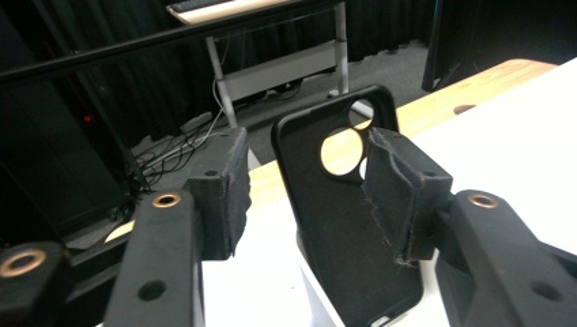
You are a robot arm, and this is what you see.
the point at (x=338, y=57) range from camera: 1.77 m.
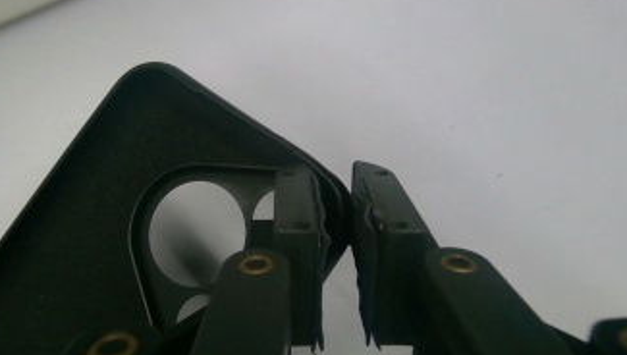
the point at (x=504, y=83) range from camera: 0.20 m.
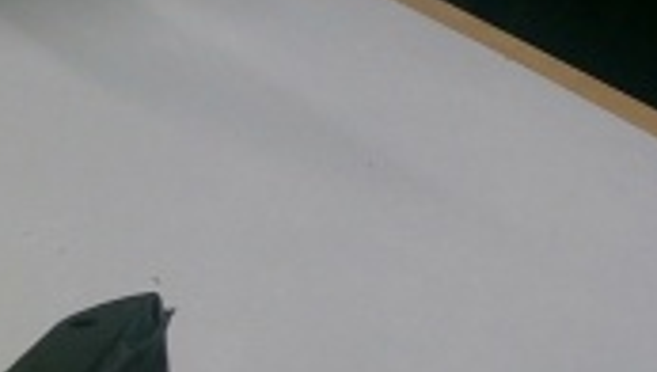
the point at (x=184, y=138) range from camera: 0.32 m.
